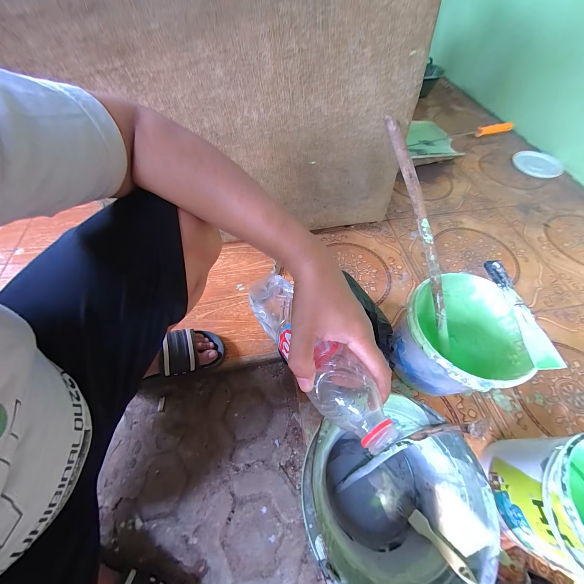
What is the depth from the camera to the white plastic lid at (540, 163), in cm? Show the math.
Edge pixels: (511, 159), (564, 170)
Real size across the view ≈ 21.8 cm
Size in the image = sqrt((564 - 511)^2 + (170 - 159)^2) = 54 px
Focal length ≈ 250 px
Distance from the camera = focal length * real size / size in the image = 250 * 21.8 / 54 = 100.9 cm
